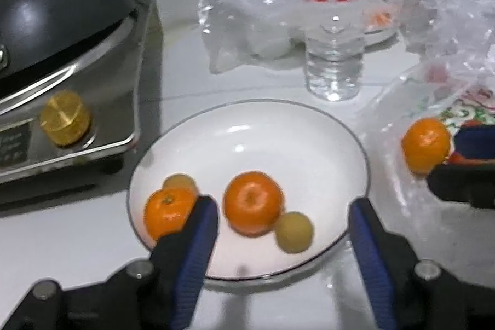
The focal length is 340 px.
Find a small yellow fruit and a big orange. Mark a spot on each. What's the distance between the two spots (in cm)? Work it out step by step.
Small yellow fruit: pixel (293, 231), depth ~ 19.5 cm
Big orange: pixel (253, 197), depth ~ 20.6 cm
Gap across the image ~ 3.1 cm
Depth gap = 20.6 - 19.5 = 1.1 cm
Total distance = sqrt(gap across the image**2 + depth gap**2) = sqrt(3.1**2 + 1.1**2) = 3.3 cm
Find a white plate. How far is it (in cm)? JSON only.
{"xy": [299, 145], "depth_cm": 28.6}
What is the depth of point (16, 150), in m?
0.22
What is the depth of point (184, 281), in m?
0.08
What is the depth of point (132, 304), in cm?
6.3
